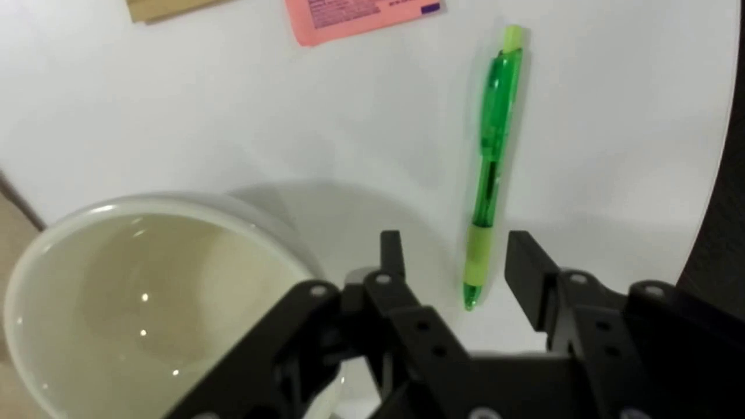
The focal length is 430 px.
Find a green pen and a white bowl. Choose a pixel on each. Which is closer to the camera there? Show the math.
Green pen: pixel (500, 91), depth ≈ 18.9 cm
White bowl: pixel (153, 275), depth ≈ 21.4 cm
Compare the depths: 18.9 < 21.4
Closer: green pen
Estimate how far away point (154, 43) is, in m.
0.186
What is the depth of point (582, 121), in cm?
20.0
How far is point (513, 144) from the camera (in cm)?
20.4
